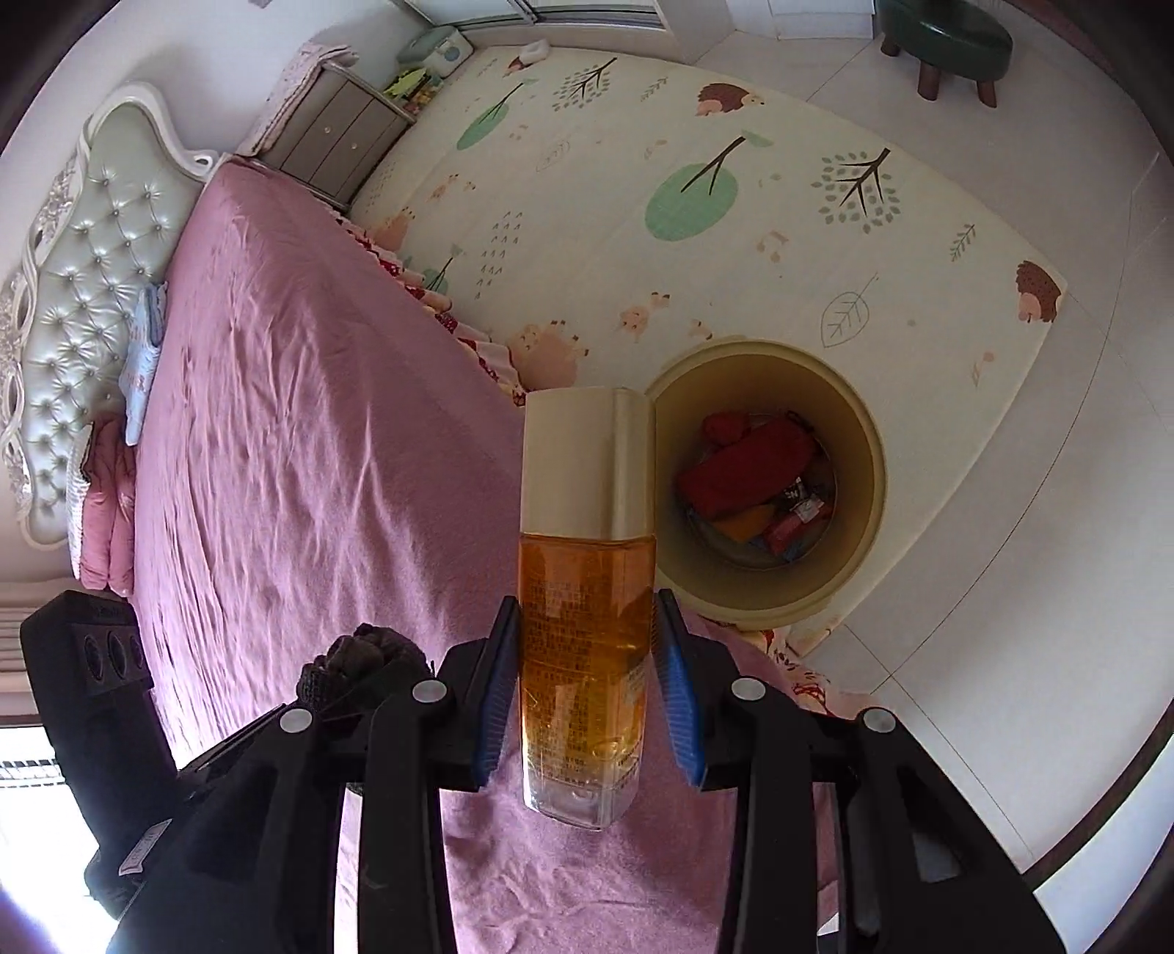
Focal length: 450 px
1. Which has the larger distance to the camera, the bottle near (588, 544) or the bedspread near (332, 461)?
bedspread
